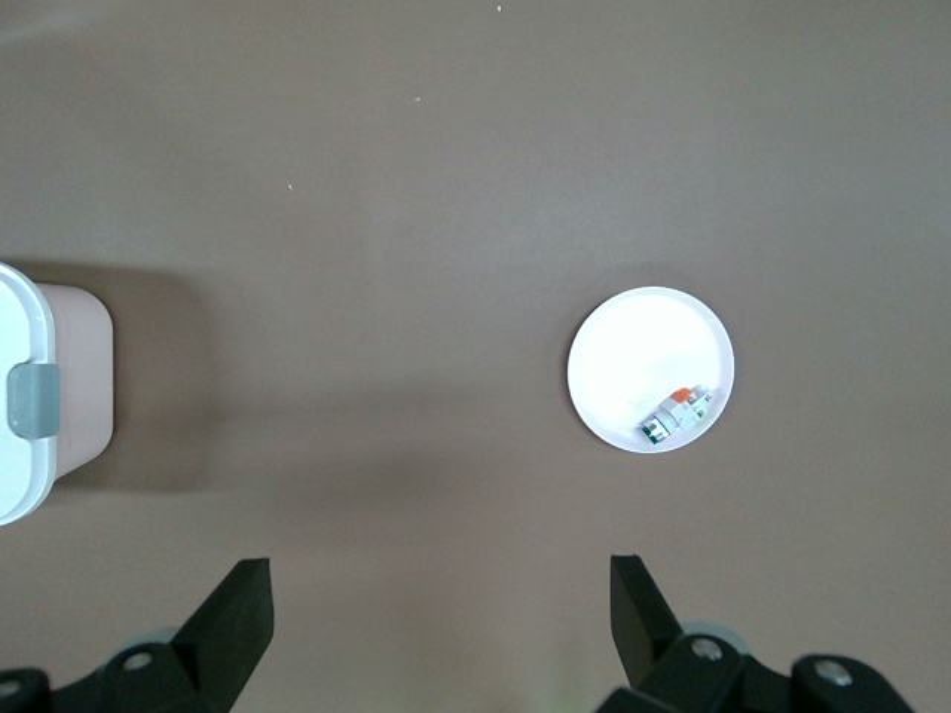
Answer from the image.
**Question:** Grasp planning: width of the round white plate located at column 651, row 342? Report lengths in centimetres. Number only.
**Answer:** 18.3

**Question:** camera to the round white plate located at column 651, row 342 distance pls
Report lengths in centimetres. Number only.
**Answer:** 64.1

